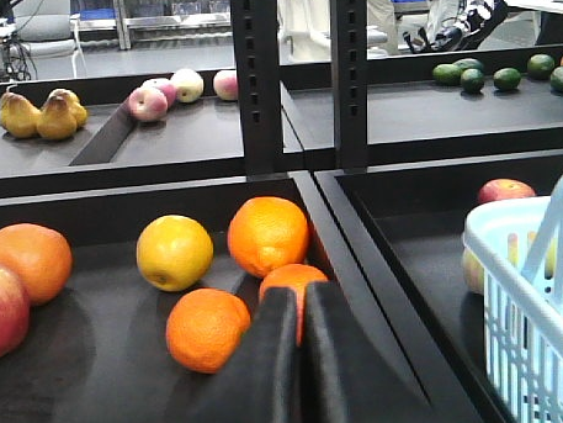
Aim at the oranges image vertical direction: down
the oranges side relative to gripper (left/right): left
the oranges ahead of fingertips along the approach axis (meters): 0.340
